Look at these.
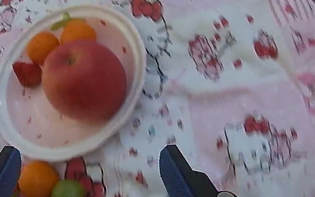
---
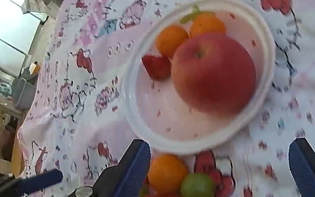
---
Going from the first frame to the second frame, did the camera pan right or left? left
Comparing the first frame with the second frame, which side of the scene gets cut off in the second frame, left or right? right
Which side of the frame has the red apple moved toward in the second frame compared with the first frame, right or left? right
